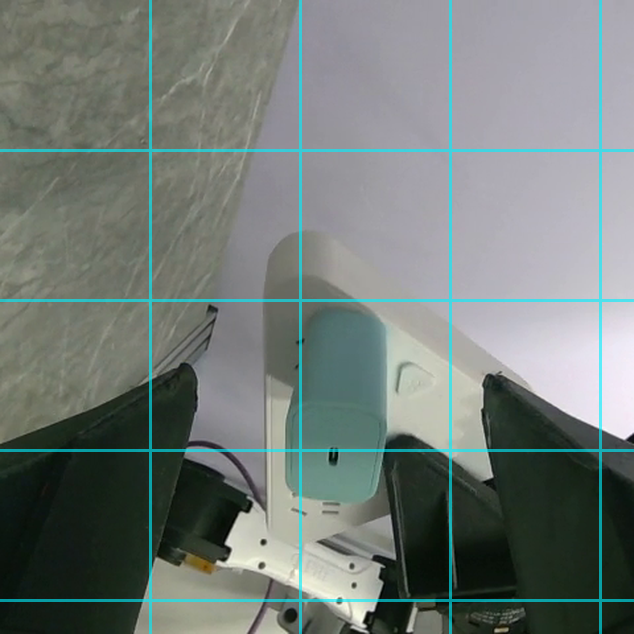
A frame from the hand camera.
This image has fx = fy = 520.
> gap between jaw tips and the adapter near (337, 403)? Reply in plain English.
Measured from the fingertips, the adapter near (337, 403) is 1.1 cm away.
